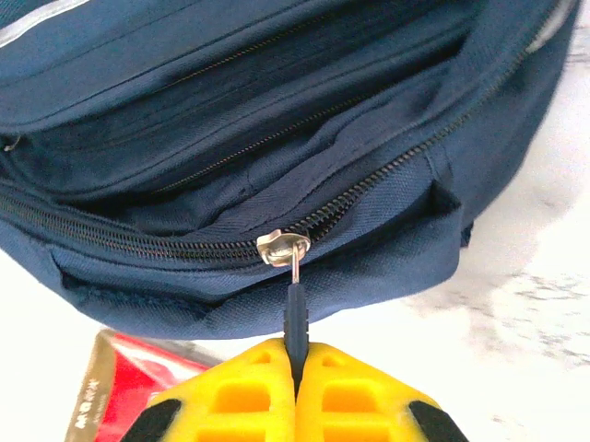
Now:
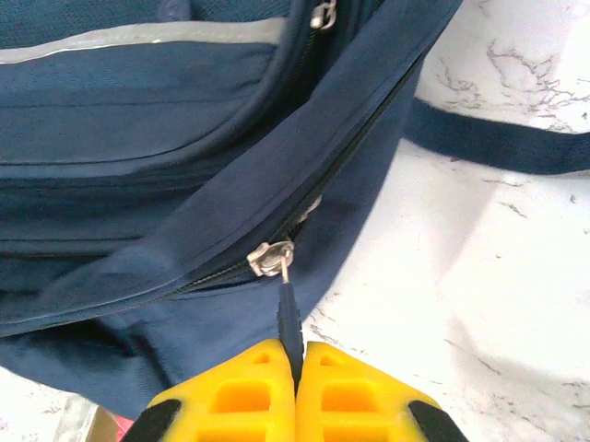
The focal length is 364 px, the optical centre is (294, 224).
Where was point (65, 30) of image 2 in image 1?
out of view
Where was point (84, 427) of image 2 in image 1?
[85, 356]
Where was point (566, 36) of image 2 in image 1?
out of view
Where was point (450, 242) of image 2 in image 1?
hidden
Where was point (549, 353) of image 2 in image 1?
[496, 250]
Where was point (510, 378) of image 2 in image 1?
[462, 276]
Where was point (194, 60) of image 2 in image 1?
out of view
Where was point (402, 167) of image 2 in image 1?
hidden
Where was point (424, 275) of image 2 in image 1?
hidden
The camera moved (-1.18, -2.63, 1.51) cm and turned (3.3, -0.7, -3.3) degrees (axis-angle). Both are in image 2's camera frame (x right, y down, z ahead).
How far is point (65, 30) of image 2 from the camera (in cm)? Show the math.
Same point in image 1: out of view, so can't triangulate
Estimated depth ~ 14.5 cm
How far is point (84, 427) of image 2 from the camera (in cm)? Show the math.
Same point in image 1: (85, 356)
Lens distortion: small
Without the rotation = (85, 356) rotated by (-3.3, 0.7, 3.3) degrees = (78, 367)
Parallax in y = 367 - 427 = -60 px
Pixels from centre = 367 - 224 = 143 px
Depth = (focal length * move down - pixels from centre * move ahead) / parallax = (364 * (-2.63) - 143 * 1.51) / (-60) = (-957.32 - 215.93) / (-60) = -1173.25 / (-60) = 19.6 cm
